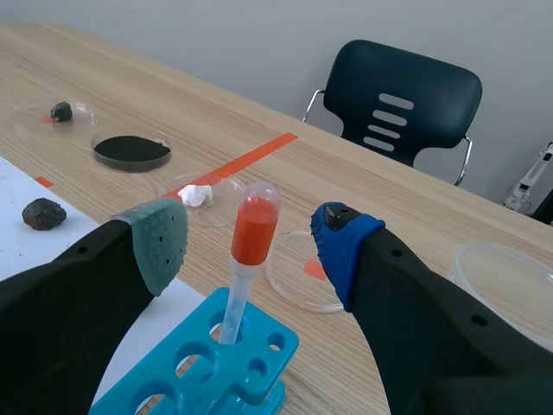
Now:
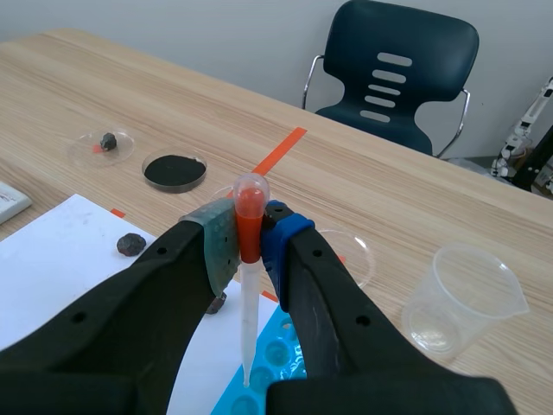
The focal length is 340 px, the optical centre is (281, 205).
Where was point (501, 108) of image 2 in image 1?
[500, 169]
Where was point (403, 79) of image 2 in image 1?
[403, 122]
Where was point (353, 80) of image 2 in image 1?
[353, 119]
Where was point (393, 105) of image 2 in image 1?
[392, 148]
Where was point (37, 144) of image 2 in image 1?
out of view
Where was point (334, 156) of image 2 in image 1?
[326, 163]
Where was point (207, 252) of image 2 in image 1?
on the gripper
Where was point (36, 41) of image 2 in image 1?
[22, 26]
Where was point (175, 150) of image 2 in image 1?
[139, 131]
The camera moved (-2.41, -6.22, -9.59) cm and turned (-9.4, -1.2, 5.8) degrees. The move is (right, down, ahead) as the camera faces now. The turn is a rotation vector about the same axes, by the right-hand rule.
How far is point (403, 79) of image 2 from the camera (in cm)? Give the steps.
In image 1: (403, 122)
Lens distortion: small
Corrected for the turn = (403, 122) rotated by (9.4, 1.2, -5.8) degrees = (406, 46)
Parallax in y = 46 - 79 = -33 px
Pixels from centre = 46 - 205 = -159 px
Depth = (focal length * move down - pixels from centre * move ahead) / parallax = (340 * (-6.22) - (-159) * (-9.59)) / (-33) = (-2114.8 - 1524.81) / (-33) = -3639.61 / (-33) = 110.3 cm
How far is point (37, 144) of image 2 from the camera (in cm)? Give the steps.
In image 1: out of view, so can't triangulate
Depth by eye: about 49.0 cm
